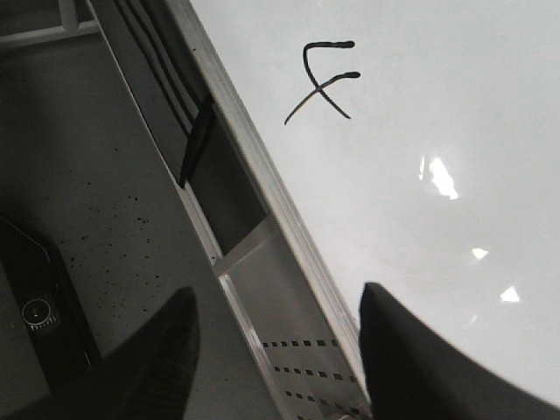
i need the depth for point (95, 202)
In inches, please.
41.3in
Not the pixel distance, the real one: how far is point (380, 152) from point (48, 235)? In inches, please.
36.6in
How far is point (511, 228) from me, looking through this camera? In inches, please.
10.2in
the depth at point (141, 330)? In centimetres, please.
8.9cm
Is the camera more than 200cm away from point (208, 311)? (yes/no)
no
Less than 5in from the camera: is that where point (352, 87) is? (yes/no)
no
